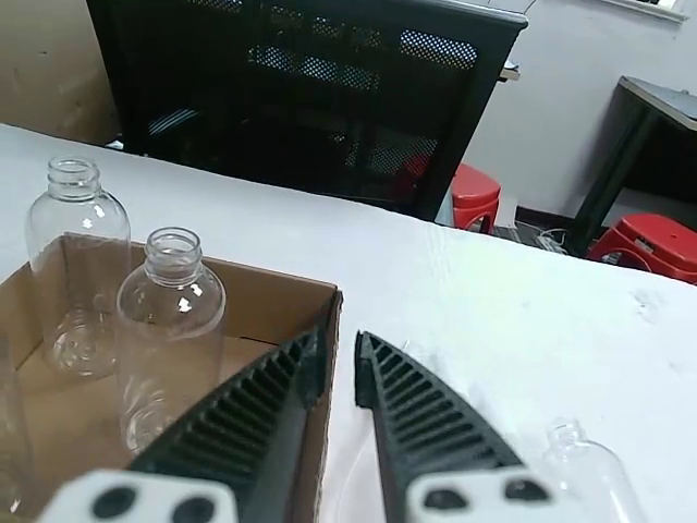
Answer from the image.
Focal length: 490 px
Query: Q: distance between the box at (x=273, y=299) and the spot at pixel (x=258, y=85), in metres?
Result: It comes to 0.509 m.
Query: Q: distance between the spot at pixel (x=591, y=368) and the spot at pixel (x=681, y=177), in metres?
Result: It comes to 1.971 m.
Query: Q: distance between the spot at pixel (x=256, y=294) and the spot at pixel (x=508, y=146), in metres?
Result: It comes to 2.019 m.
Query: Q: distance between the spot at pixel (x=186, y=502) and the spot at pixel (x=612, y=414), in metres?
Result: It comes to 0.393 m.
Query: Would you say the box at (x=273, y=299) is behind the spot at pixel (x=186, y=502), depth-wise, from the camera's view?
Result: yes
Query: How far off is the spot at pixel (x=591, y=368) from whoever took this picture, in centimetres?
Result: It's about 42.3 cm away.
